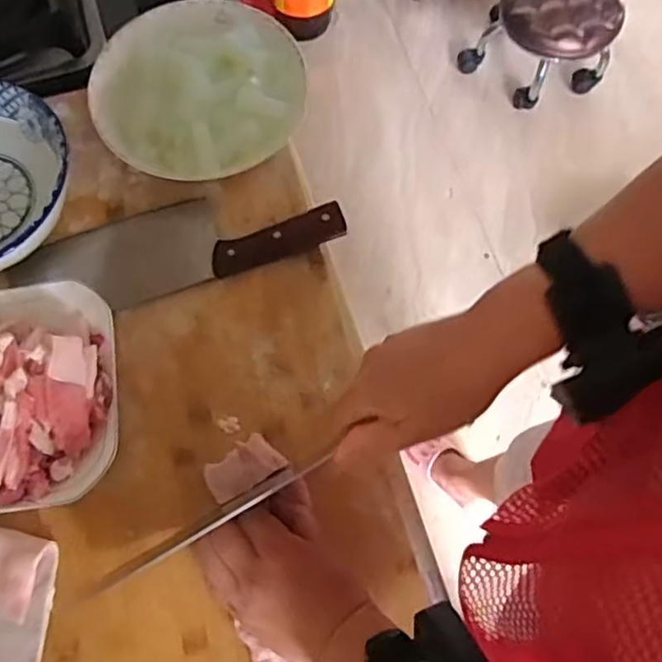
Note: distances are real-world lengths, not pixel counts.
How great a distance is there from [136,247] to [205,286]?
0.243 feet

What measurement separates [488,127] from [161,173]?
1274 mm

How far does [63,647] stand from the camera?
0.440 metres

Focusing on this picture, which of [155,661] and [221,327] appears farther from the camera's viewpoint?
[221,327]

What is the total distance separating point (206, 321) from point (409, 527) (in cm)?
23.8

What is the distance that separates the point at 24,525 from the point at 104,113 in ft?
1.189

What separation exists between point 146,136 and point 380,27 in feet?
4.378

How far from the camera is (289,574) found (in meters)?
0.417

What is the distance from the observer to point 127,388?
519 millimetres

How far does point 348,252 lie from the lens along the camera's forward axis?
1.436 meters

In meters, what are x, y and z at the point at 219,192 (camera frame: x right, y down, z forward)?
(-0.103, -0.126, 0.582)

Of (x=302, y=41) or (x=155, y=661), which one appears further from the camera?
(x=302, y=41)

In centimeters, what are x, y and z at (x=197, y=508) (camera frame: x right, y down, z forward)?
(-10.4, 13.9, 48.1)

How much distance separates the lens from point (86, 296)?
50.9cm

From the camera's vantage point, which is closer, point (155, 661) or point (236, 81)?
point (155, 661)

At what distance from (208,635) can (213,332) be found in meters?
0.240

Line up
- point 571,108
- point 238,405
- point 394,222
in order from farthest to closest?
point 571,108
point 394,222
point 238,405

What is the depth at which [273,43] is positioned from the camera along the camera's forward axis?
0.604 meters

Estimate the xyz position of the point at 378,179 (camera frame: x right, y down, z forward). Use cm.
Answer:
(11.0, -36.0, 156.1)

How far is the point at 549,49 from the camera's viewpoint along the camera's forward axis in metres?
1.512

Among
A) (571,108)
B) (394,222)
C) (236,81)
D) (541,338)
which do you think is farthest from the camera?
(571,108)

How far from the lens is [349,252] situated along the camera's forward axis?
143.7 centimetres

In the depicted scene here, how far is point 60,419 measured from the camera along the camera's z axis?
17.98 inches
